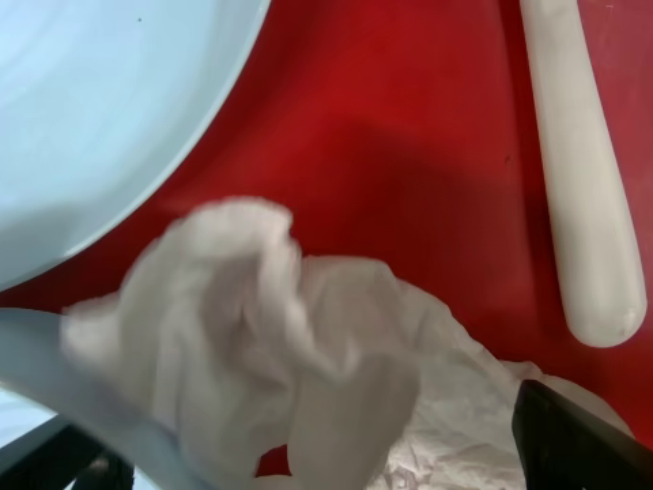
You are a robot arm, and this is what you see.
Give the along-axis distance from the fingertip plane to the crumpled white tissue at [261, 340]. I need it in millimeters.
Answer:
18 millimeters.
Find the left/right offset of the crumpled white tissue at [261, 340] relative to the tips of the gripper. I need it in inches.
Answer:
Left by 0.6 inches.
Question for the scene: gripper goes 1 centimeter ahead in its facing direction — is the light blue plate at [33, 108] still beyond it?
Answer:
Yes.
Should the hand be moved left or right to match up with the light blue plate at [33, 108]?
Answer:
Left.
